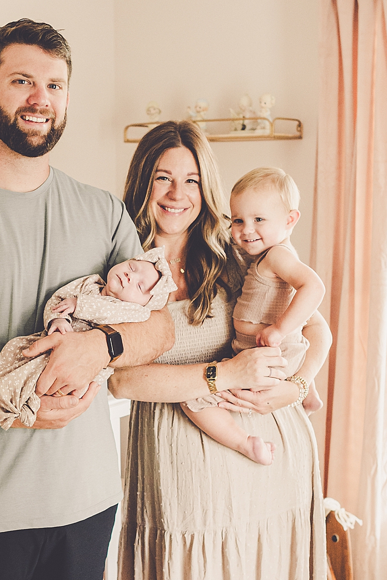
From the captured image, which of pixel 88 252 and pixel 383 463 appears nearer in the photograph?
pixel 88 252

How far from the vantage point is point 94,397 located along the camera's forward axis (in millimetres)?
1576

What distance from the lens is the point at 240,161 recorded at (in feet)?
10.3

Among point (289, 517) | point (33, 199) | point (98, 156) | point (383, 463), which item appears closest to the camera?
point (33, 199)

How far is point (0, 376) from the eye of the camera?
1429mm

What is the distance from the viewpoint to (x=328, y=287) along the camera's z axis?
2788 mm

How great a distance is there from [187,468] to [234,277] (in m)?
0.45

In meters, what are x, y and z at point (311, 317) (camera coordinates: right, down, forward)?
(0.27, 0.06, 1.96)

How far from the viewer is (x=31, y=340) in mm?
1478

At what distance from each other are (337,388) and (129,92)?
1493 millimetres

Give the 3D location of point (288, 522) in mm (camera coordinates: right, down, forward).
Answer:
(211, 523, 1901)

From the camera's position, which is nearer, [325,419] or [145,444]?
[145,444]

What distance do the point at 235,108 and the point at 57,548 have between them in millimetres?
1829

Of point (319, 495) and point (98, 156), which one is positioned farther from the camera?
point (98, 156)

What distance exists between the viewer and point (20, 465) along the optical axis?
1.55 meters

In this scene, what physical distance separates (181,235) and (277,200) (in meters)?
0.23

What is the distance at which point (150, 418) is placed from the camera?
72.9 inches

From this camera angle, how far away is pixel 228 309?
6.23ft

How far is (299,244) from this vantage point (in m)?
3.01

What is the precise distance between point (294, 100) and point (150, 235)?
132 cm

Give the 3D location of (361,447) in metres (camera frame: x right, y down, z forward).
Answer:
(0.53, 0.50, 2.72)

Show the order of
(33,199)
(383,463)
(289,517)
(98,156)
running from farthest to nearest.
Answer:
(98,156) > (383,463) > (289,517) > (33,199)

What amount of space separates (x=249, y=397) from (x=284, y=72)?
1561mm
